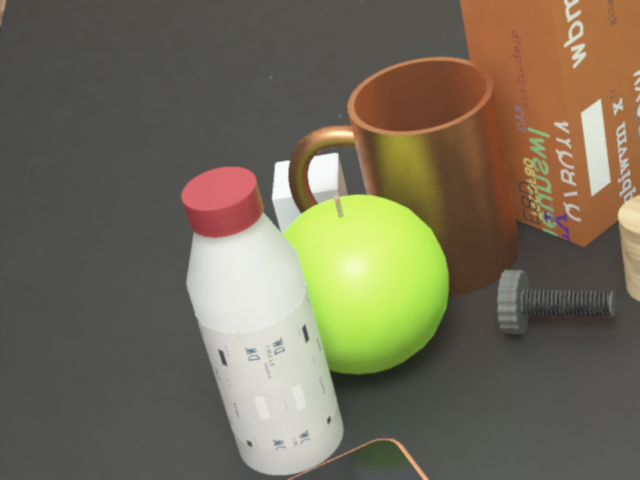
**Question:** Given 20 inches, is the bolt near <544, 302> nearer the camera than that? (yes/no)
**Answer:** No.

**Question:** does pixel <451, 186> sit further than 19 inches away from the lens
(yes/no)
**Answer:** Yes.

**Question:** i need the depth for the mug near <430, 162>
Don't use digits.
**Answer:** Twenty-eight inches.

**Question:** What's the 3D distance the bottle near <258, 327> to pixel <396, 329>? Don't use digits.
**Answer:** Three inches.

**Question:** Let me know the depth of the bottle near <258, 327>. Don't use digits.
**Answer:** Twenty-five inches.

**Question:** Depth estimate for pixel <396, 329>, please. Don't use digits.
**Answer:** Twenty-six inches.

